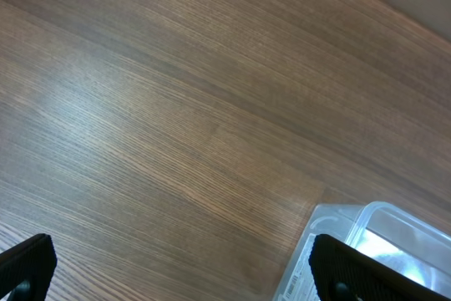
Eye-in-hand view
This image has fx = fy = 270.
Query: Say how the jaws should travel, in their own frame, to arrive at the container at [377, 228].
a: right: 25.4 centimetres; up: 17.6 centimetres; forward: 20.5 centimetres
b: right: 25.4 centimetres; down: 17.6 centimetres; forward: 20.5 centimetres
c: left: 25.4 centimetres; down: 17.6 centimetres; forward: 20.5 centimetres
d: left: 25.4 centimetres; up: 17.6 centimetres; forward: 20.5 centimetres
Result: b
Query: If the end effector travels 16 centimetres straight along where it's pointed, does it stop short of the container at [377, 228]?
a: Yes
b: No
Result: a
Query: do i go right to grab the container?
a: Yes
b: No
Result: a
